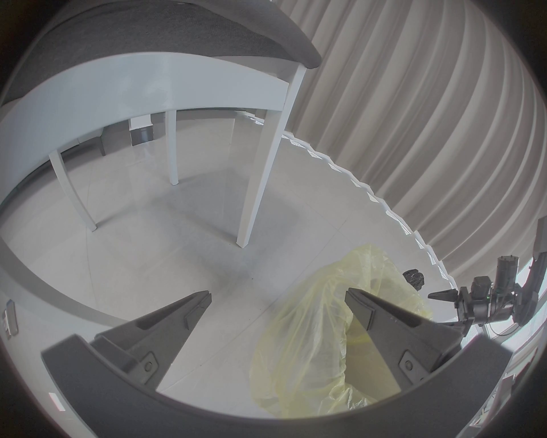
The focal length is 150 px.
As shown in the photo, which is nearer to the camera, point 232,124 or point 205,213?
point 205,213

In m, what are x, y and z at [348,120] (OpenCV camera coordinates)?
(0.582, -0.771, 0.946)

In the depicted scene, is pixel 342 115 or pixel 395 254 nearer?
pixel 395 254

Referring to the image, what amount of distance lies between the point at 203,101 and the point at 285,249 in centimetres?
43.1

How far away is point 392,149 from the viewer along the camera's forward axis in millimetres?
841

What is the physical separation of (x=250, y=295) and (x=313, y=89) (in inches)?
57.57

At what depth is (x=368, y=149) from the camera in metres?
0.959

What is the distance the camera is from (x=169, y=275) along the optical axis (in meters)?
0.313

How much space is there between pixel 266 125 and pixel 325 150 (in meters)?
1.206

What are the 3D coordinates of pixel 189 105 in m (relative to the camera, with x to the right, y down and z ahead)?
(-0.065, -0.088, 0.087)

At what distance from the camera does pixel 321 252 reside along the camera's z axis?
497 millimetres

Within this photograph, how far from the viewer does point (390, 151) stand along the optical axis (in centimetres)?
85.5

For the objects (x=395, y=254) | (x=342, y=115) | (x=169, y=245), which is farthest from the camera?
(x=342, y=115)

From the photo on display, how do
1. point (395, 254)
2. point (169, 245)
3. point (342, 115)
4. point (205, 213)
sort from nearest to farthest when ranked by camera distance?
1. point (169, 245)
2. point (205, 213)
3. point (395, 254)
4. point (342, 115)

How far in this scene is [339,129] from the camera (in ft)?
3.394

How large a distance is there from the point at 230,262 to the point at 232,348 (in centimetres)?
21.5

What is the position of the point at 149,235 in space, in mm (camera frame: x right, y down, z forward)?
(-368, 47, 361)

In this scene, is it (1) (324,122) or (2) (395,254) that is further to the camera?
(1) (324,122)

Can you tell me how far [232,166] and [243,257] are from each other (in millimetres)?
499

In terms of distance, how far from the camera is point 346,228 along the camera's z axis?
24.56 inches

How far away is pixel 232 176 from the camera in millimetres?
651

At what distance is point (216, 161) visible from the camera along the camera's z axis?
2.310ft

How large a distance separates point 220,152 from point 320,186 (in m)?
0.613
